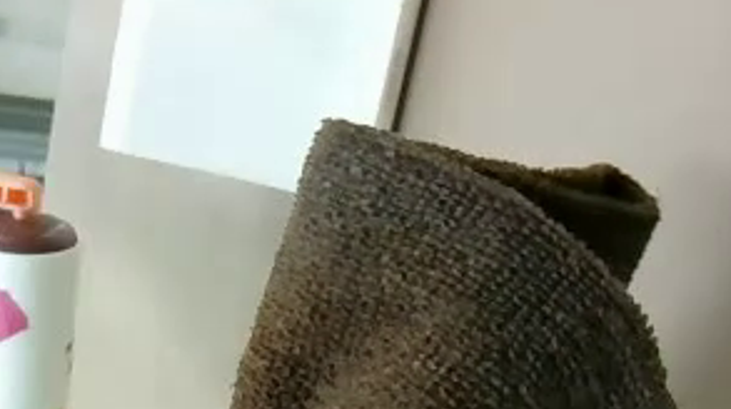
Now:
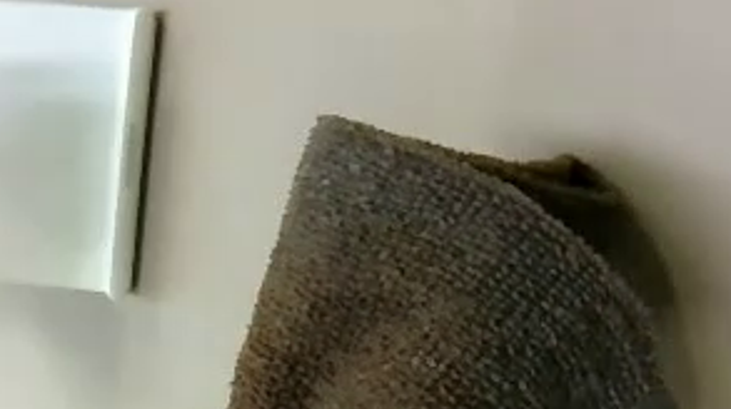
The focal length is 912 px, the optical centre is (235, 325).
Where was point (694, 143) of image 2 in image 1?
out of view
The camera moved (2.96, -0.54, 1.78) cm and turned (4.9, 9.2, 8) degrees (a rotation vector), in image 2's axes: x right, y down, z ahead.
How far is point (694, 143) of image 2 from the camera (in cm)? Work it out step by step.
Same point in image 1: out of view, so can't triangulate
Estimated depth ≈ 16.7 cm
